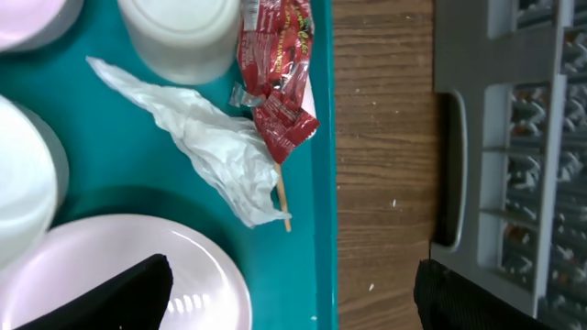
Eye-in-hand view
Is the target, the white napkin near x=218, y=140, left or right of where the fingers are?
left

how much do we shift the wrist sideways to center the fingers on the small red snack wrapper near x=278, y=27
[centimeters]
left 1.1 cm

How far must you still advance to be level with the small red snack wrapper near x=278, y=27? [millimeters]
152 mm

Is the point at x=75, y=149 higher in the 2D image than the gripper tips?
yes

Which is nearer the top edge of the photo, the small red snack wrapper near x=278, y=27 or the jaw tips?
the small red snack wrapper near x=278, y=27

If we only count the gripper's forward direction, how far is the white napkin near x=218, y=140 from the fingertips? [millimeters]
127 mm

